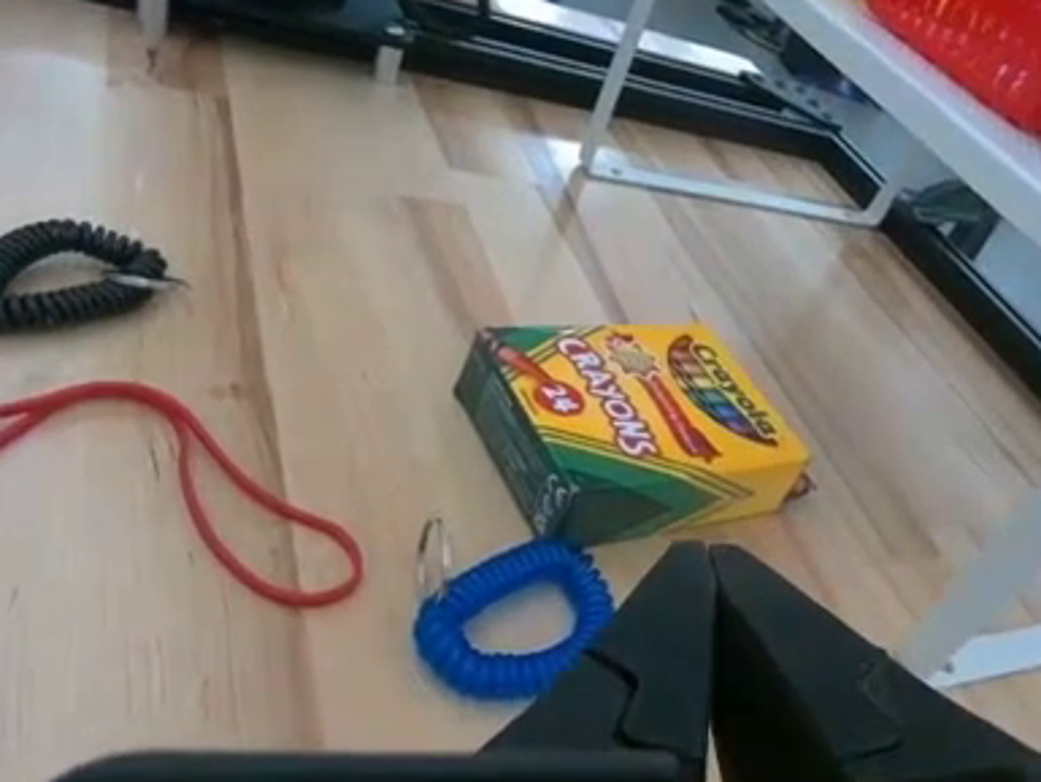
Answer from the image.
[request] Say the depth of the blue coil at pixel column 509, row 621. I need it in m. Answer in a sentence.
[reply] By my estimate, the blue coil at pixel column 509, row 621 is 0.233 metres from the camera.
[request] How wide is the crayon box, for grasping purposes in m? Answer in a sentence.
[reply] In reality, the crayon box is 0.108 metres wide.
[request] Give me the range from the camera to the black coil at pixel column 44, row 277. I need it in m. Answer in a sentence.
[reply] By my estimate, the black coil at pixel column 44, row 277 is 0.259 metres from the camera.
